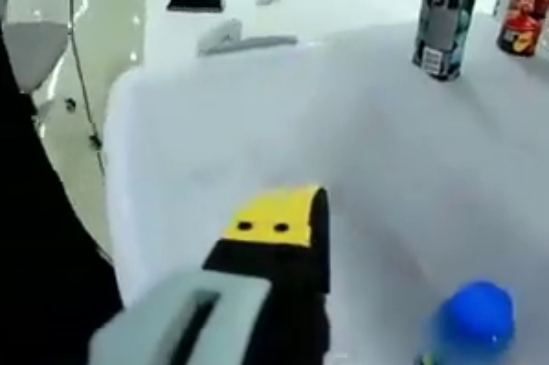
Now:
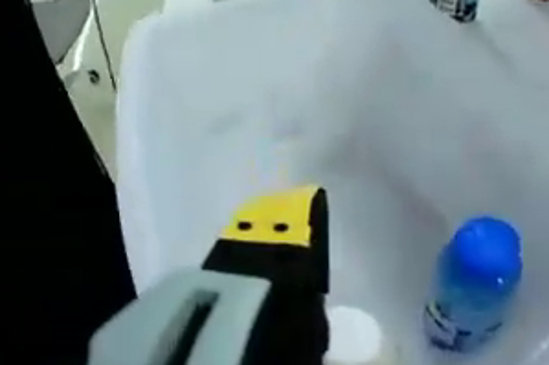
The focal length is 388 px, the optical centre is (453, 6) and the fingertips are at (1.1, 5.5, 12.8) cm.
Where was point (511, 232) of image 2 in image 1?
[504, 295]
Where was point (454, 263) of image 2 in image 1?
[447, 322]
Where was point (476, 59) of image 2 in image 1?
[459, 119]
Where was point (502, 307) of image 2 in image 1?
[496, 362]
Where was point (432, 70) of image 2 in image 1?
[415, 130]
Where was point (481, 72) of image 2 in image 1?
[464, 131]
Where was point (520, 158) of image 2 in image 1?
[504, 211]
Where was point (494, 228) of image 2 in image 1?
[486, 292]
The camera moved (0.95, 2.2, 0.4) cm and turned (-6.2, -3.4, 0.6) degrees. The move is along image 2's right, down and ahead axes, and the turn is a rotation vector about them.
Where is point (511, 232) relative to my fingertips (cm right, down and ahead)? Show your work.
In image 1: (504, 295)
Lens distortion: too large to triangulate
Depth ≈ 20.2 cm
Right of the camera ≈ 3.5 cm
Down from the camera ≈ 13.5 cm
Offset = (right, down, depth) - fingertips = (3.5, 13.5, 20.2) - (1.1, 5.5, 12.8) = (2.4, 8.0, 7.4) cm
Between the fingers? no
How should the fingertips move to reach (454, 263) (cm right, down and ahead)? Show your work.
In image 1: (447, 322)
Lens distortion: significant, but it mostly cancels in the depth
With the camera's turn undone = (447, 322) rotated by (6.2, 3.4, -0.6) degrees = (472, 258)
Disparity in x = 472 - 454 = 18 px
Pixels from centre = 472 - 453 = 19 px
Depth = (focal length × move right - pixels from centre × move ahead) / disparity = (388 × 0.95 - 19 × 0.4) / 18 = (368.6 - 7.6) / 18 = 361 / 18 = 20.1 cm
Right of the camera ≈ 0.1 cm
Down from the camera ≈ 15.8 cm
Offset = (right, down, depth) - fingertips = (0.1, 15.8, 20.1) - (1.1, 5.5, 12.8) = (-1.0, 10.3, 7.3) cm
Between the fingers? no
